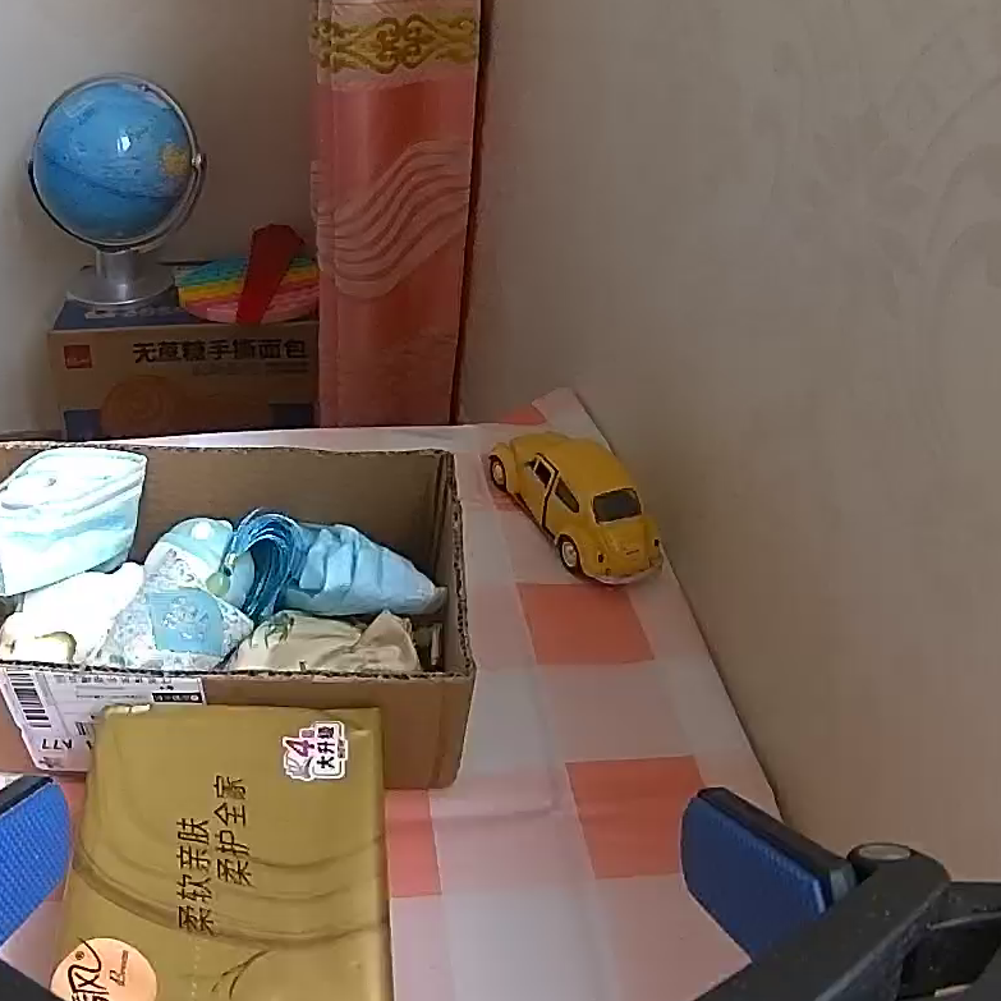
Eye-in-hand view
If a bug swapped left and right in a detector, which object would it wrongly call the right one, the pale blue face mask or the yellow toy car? the pale blue face mask
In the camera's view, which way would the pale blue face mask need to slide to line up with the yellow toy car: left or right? right
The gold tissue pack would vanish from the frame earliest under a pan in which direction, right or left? right
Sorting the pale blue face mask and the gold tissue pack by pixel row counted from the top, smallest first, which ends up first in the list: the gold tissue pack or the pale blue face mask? the pale blue face mask
